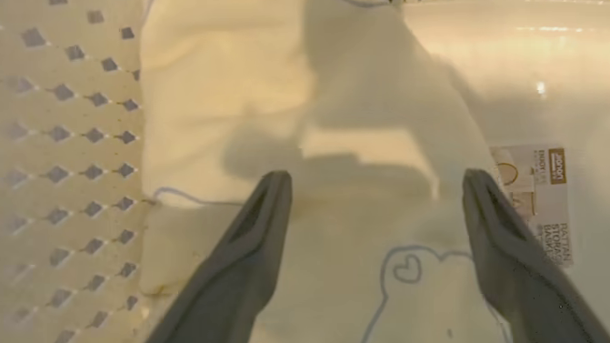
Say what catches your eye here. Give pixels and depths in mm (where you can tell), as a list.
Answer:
- clothes (236,53)
- label (540,199): 189 mm

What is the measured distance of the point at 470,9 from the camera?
17.2 centimetres

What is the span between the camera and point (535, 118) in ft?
0.61

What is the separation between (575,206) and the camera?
0.19m

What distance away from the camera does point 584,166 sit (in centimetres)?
18.6

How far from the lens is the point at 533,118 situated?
18.7cm
